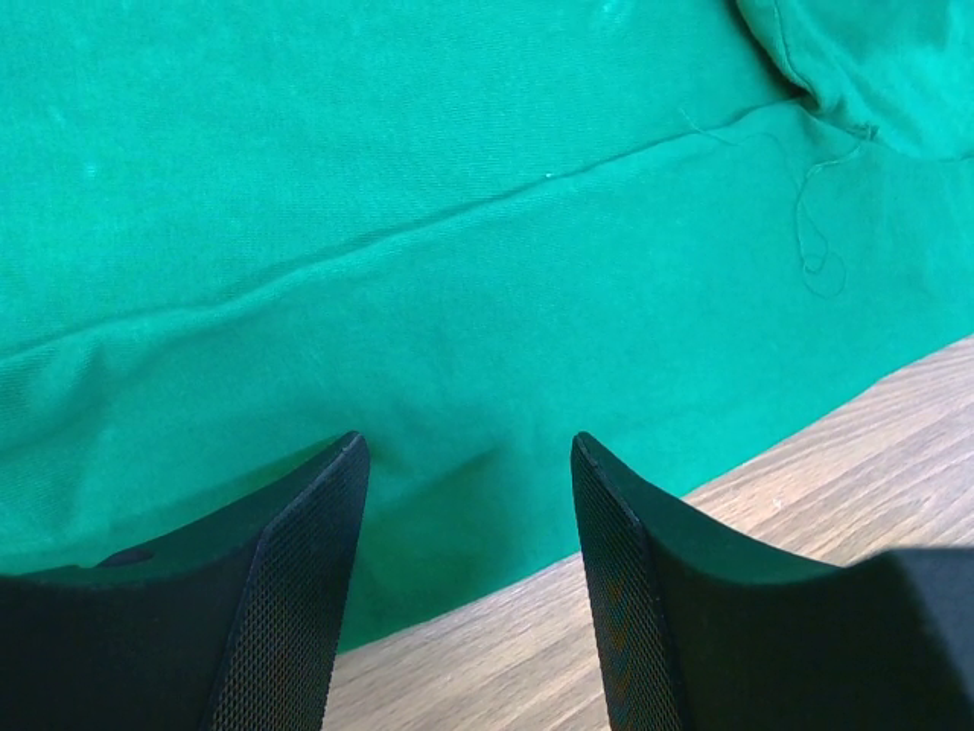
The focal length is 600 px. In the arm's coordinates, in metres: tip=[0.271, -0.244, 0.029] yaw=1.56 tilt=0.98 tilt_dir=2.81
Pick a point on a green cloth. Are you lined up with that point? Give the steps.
Green cloth: pixel (467, 235)
Going straight down, the gripper lands at: (444, 443)
Error right in the picture ≈ 0.006 m
Error up in the picture ≈ 0.058 m
Picture right, in the arm's axes = (cos(yaw), sin(yaw)) = (cos(1.56), sin(1.56)) = (0.011, 1.000)
Picture up, in the arm's axes = (-sin(yaw), cos(yaw)) = (-1.000, 0.011)
Move = error right × picture right + error up × picture up = 0.006 × (0.011, 1.000) + 0.058 × (-1.000, 0.011) = (-0.058, 0.007) m
Goal = tip + move = (0.271, -0.244) + (-0.058, 0.007) = (0.213, -0.237) m
Distance to move = √((-0.058)² + 0.007²) = 0.058 m
Lined up (within 0.02 m)? 0.058 ≥ 0.02, so no
